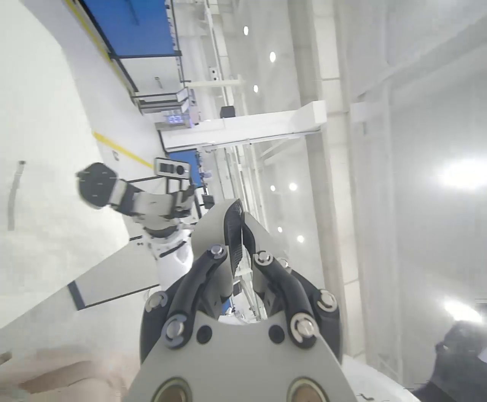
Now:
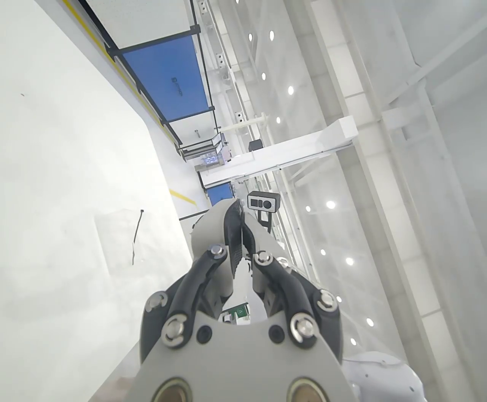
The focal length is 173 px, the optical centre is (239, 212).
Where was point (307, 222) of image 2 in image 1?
[270, 200]
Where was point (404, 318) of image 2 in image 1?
[333, 288]
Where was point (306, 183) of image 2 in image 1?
[274, 162]
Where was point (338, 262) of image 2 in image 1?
[291, 239]
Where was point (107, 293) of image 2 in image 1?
out of view
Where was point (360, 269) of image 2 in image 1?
[307, 246]
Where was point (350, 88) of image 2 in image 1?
[328, 70]
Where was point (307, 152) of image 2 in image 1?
[278, 130]
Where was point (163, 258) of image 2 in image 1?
[78, 225]
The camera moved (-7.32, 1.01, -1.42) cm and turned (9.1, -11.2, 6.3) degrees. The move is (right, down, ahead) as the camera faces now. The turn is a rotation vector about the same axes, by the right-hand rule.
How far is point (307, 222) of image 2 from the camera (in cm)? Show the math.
Same point in image 1: (270, 200)
Lens distortion: small
Corrected for the turn = (270, 200) rotated by (-9.1, 11.2, -6.3) degrees = (307, 222)
Parallax in x = 307 - 307 = 0 px, too small to triangulate
Estimated depth: about 477.8 cm
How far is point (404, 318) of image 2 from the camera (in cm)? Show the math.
Same point in image 1: (333, 288)
Lens distortion: too large to triangulate
Estimated depth: about 278.4 cm
